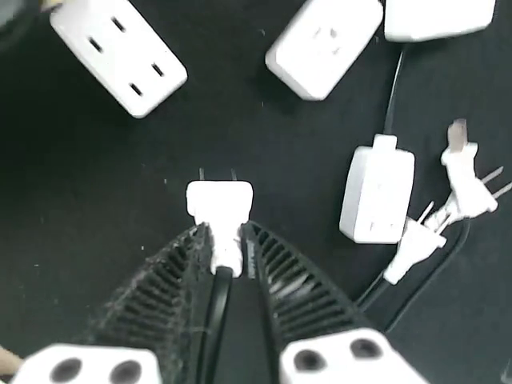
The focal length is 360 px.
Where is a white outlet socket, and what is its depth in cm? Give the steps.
Position in the image: (120, 56)
Endpoints: (85, 67), (143, 19)
Span in the image = √((143 - 85)² + (67 - 19)²) = 75 px
True span ≈ 3.0 cm
Depth = focal length × true span / span in the image = 360 × 3.0 / 75 = 14.4 cm
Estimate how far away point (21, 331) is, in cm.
19.1
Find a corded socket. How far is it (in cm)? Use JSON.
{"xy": [376, 196], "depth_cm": 19.0}
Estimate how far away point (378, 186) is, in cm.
18.9
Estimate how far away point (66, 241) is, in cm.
18.1
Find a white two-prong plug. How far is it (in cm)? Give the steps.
Position in the image: (219, 203)
Endpoints: (210, 270), (220, 181)
Span in the image = √((220 - 210)² + (270 - 181)²) = 90 px
True span ≈ 3.2 cm
Depth = focal length × true span / span in the image = 360 × 3.2 / 90 = 12.8 cm
